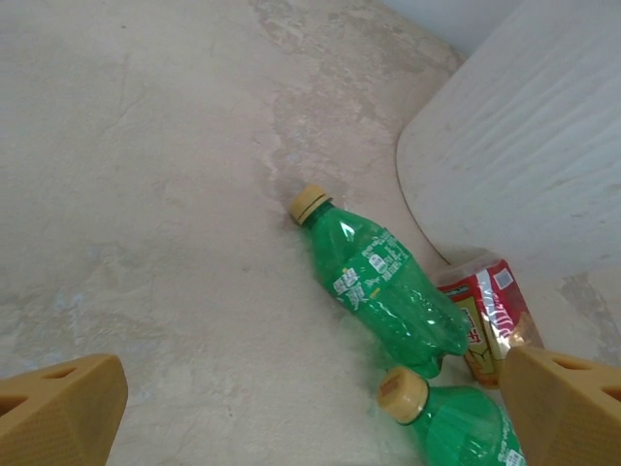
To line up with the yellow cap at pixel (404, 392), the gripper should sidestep right.
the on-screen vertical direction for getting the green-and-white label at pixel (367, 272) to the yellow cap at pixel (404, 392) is down
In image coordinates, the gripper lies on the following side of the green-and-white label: left.
